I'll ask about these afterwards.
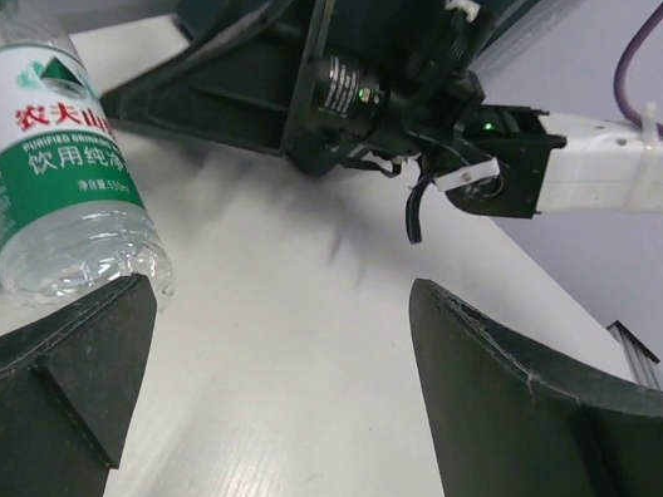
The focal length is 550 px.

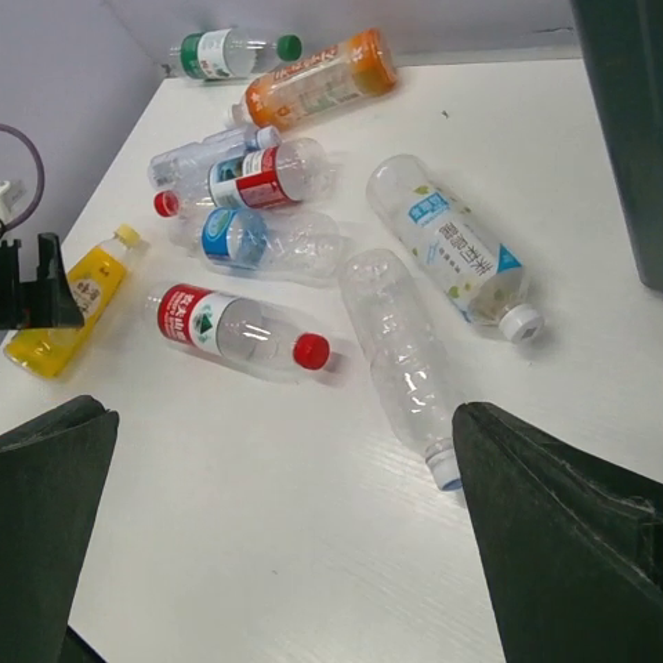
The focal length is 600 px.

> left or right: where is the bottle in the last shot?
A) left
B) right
B
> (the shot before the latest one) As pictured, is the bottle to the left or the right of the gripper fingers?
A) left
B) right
A
